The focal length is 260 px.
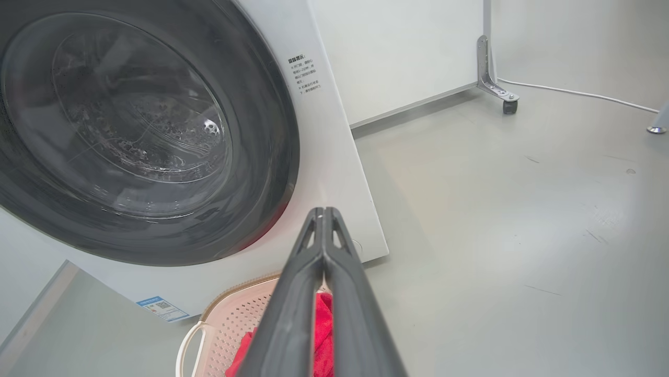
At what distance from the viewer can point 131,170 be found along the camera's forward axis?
0.465m

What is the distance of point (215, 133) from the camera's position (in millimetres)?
428

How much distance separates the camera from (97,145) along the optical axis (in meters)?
0.425

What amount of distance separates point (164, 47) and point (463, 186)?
2.489ft

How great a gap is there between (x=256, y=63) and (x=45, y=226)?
47.4 centimetres

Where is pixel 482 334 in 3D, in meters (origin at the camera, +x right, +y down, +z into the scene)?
(0.269, 0.231, 0.459)

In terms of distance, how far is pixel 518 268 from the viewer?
52.9cm

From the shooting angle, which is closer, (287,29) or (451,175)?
(287,29)

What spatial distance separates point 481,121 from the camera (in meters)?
0.985

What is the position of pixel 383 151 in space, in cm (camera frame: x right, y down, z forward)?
(20.5, -23.4, 107.5)

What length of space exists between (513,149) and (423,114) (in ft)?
1.578

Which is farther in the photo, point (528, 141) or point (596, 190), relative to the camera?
point (528, 141)

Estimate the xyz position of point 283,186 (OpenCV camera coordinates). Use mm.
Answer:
(-82, -33, 413)

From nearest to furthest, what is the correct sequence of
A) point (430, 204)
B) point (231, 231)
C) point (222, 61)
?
point (222, 61) < point (231, 231) < point (430, 204)

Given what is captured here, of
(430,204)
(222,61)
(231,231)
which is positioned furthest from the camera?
(430,204)

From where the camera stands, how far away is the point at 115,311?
84.6 cm

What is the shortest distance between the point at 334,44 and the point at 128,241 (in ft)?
2.861

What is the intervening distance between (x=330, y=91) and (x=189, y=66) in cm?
18.8

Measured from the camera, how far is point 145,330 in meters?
0.730

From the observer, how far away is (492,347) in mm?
437

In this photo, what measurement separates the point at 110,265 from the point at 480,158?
1032mm

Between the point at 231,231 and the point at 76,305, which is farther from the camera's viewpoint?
the point at 76,305

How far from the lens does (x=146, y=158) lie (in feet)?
1.501
